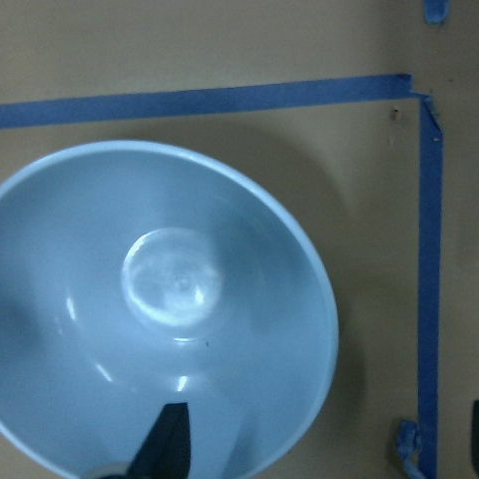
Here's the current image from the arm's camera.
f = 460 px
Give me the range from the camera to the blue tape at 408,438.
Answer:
23.1 centimetres or so.
